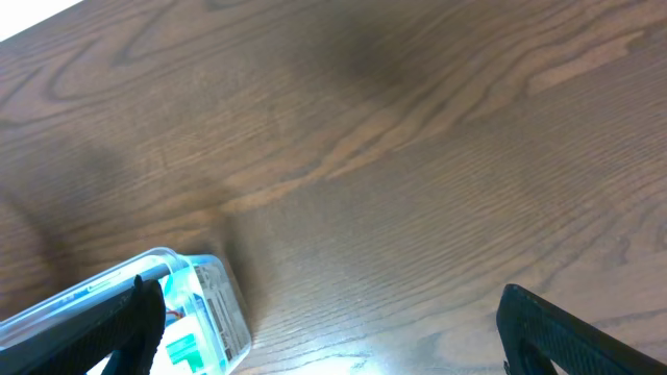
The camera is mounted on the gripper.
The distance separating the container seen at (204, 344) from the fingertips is 24.8cm.
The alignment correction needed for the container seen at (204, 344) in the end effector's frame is 11.0cm to the left and 17.5cm down.
